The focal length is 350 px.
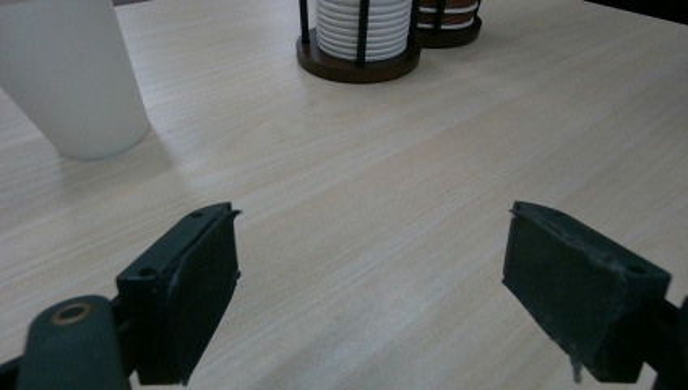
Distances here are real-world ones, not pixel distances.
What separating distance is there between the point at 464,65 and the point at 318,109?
143mm

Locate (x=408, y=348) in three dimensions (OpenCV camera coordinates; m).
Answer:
(0.023, 0.056, 0.128)

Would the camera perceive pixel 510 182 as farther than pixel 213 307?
Yes

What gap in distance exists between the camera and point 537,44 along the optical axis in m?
0.33

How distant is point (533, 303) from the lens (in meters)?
0.09

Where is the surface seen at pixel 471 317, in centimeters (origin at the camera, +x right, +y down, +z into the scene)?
(5.0, 4.8, 13.7)

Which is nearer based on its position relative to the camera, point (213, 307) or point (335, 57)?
point (213, 307)

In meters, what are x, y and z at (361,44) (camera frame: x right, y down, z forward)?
(0.012, -0.110, 0.257)

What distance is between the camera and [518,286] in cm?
9.4

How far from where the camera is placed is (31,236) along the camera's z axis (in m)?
0.16

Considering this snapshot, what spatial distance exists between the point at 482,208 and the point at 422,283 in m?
0.06

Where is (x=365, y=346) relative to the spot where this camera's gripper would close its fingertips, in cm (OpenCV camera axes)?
(-0.2, 4.8, 1.5)

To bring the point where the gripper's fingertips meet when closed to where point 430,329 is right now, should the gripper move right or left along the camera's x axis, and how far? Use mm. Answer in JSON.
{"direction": "right", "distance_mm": 23}

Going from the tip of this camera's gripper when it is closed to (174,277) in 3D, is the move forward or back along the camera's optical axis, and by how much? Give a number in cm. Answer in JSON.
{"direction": "back", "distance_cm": 5.0}

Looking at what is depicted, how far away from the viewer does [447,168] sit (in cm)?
20.4

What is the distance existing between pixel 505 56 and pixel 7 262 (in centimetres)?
37.0

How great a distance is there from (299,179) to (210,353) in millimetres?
98

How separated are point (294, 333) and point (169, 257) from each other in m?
0.08

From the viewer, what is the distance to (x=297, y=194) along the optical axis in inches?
7.35

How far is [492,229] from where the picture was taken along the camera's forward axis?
0.17m

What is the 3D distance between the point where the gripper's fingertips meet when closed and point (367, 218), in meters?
0.06

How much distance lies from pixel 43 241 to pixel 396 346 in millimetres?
166

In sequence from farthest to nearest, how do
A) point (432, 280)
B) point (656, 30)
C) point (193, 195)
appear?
point (656, 30), point (193, 195), point (432, 280)

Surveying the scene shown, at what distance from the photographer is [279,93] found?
264 millimetres

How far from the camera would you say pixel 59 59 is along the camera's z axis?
6.44 inches

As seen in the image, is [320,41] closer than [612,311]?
No

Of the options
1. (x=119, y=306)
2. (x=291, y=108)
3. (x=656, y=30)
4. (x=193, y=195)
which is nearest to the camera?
(x=119, y=306)
